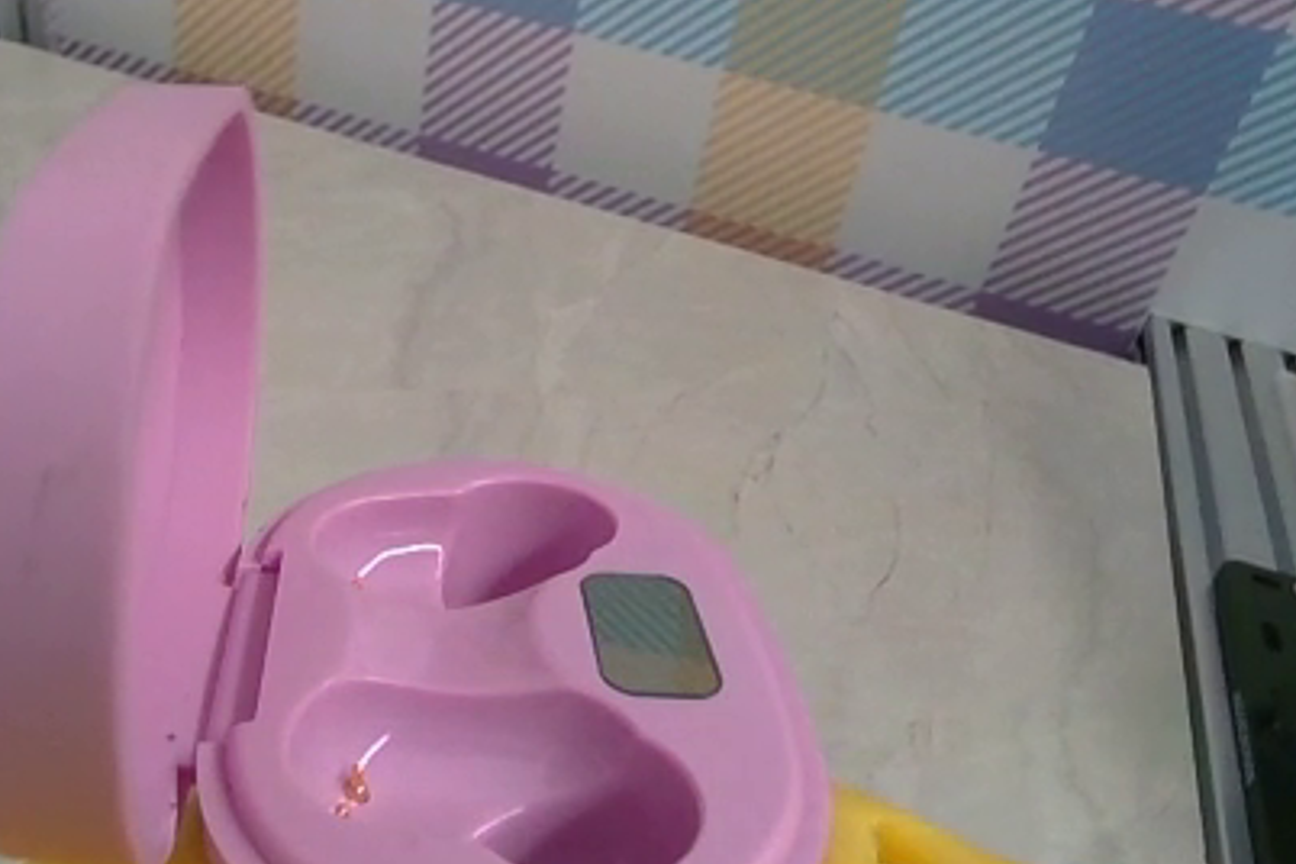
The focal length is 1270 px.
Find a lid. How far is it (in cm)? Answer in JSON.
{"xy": [98, 462], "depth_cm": 5.4}
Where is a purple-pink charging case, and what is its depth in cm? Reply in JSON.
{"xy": [478, 714], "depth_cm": 8.3}
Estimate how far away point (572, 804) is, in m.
0.080
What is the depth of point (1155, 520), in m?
0.555
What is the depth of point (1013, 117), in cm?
67.5
